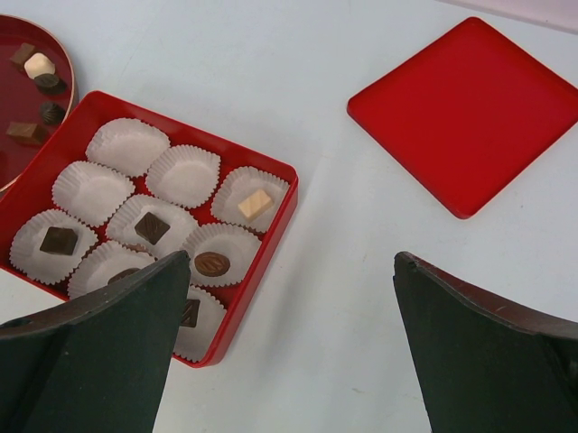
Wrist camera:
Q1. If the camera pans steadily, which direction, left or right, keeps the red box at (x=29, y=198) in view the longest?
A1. left

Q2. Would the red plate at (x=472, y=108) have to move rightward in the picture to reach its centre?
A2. no

